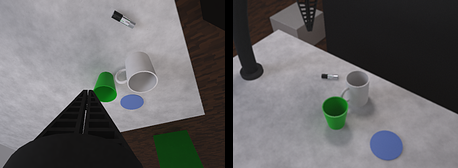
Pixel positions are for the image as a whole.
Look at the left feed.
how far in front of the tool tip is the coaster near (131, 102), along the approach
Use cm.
32.3 cm
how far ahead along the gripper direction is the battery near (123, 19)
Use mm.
203 mm
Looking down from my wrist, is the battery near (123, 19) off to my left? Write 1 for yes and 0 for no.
0
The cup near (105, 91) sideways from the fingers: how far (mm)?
47 mm to the right
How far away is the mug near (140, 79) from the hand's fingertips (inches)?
11.2 in
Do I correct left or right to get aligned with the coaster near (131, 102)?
right
